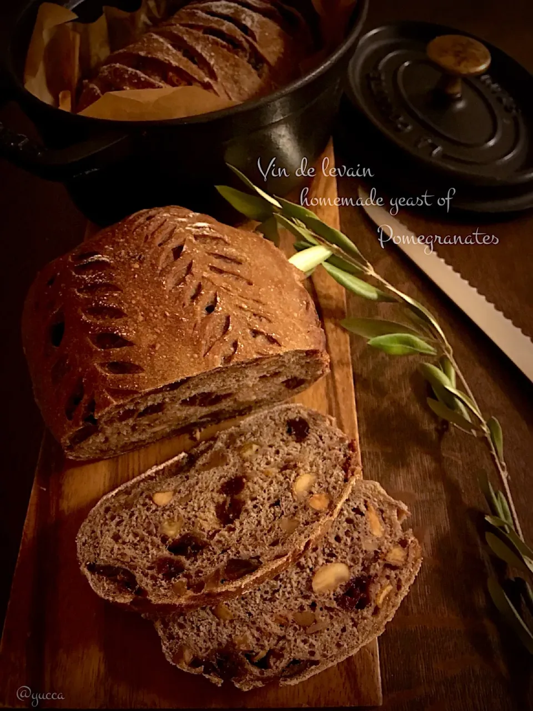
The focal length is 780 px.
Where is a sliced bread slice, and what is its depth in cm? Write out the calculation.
Pixel: (220, 513)
Edge pixels: (90, 579), (352, 443)
Size in pixels = √((352 − 90)² + (579 − 443)²) = 295 px
Real size ≈ 11.8 cm
Depth = focal length × real size ÷ size in pixels = 780 × 11.8 ÷ 295 = 31.2 cm
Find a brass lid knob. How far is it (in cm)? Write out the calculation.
Pixel: (457, 60)
Edge pixels: (447, 35), (459, 98)
Size in pixels = √((459 − 447)² + (98 − 35)²) = 64 px
Real size ≈ 3.2 cm
Depth = focal length × real size ÷ size in pixels = 780 × 3.2 ÷ 64 = 39.0 cm
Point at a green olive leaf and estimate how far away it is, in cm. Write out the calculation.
Pixel: (318, 226)
Edge pixels: (277, 198), (362, 255)
Size in pixels = √((362 − 277)² + (255 − 198)²) = 102 px
Real size ≈ 4.6 cm
Depth = focal length × real size ÷ size in pixels = 780 × 4.6 ÷ 102 = 35.2 cm
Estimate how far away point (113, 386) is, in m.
0.295
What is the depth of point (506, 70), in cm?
44.7
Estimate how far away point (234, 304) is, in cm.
30.8
